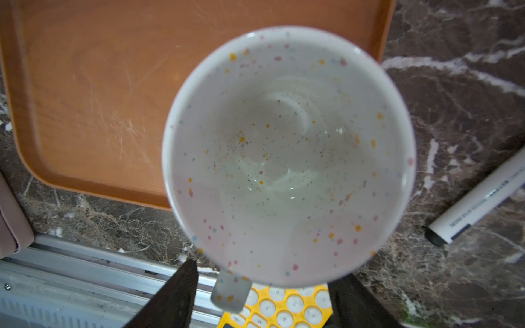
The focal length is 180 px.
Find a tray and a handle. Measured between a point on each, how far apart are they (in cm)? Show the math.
Tray: at (85, 85), depth ≈ 16.6 cm
Handle: at (230, 292), depth ≈ 9.0 cm
Offset in the image plane ≈ 19.1 cm
Depth offset = 16.6 - 9.0 = 7.6 cm
Straight-line distance = √(offset in the image plane² + depth offset²) = √(19.1² + 7.6²) = 20.6 cm
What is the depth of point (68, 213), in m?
0.20
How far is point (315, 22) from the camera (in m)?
0.13
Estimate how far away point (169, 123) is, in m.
0.07
